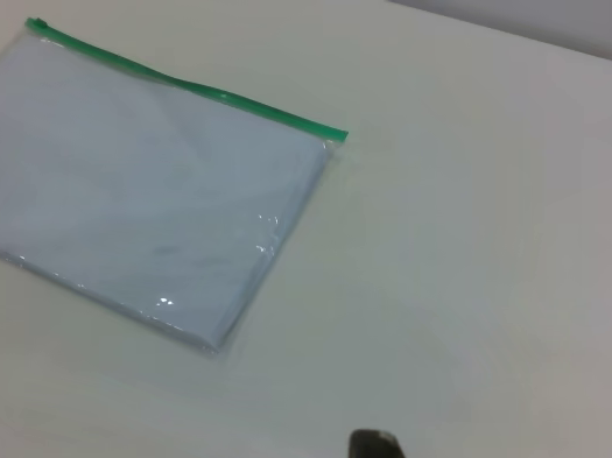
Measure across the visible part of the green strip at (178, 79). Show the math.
True size ≈ 31.6 cm
Endpoints: (26, 24), (345, 140)
Size in pixels = √((345 - 26)² + (140 - 24)²) = 339 px
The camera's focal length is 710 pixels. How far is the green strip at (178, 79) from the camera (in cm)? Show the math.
Distance from the camera = focal length · true size / size in pixels = 710 · 31.6 / 339 = 66.2 cm
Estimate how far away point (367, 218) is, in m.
0.580
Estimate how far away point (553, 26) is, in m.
0.718
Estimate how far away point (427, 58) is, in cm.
68.7
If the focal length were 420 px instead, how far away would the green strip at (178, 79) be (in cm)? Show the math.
Distance from the camera = focal length · true size / size in pixels = 420 · 31.6 / 339 = 39.2 cm
